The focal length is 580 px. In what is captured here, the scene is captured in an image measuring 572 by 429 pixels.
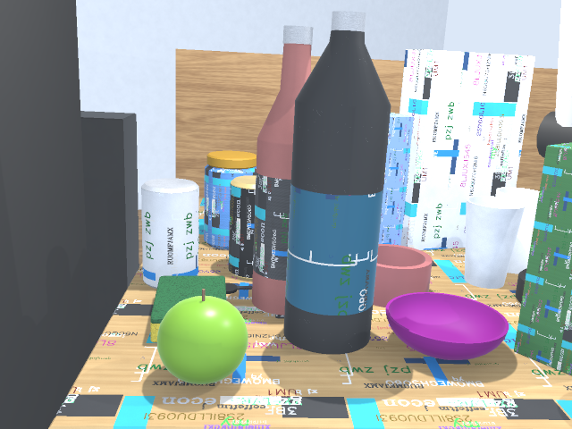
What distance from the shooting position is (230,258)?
2.422ft

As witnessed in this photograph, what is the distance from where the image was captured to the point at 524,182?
1201 millimetres

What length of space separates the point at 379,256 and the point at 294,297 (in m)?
0.210

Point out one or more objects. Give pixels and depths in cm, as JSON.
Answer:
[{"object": "bottle", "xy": [336, 195], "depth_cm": 51.5}, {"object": "box", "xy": [459, 137], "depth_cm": 84.8}, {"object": "bowl", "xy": [446, 324], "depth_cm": 61.3}, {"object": "can", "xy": [170, 229], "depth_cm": 66.5}]

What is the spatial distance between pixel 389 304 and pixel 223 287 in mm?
178

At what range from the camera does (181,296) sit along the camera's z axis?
0.606 metres

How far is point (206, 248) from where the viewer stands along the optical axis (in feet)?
2.773

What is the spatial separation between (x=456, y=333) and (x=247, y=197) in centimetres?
28.2

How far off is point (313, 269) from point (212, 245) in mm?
333

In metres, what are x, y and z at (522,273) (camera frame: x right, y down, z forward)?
(0.283, 0.071, 0.696)

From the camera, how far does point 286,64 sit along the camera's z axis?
0.594 metres

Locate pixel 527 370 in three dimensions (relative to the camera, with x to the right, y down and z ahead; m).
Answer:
(0.225, 0.145, 0.541)

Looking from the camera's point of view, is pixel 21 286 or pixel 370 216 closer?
pixel 370 216

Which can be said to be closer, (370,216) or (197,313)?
(197,313)

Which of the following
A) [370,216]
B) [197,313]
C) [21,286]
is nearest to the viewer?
[197,313]

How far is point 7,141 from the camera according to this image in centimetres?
77.9

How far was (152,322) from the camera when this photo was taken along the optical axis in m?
0.554

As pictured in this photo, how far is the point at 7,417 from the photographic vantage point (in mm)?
809
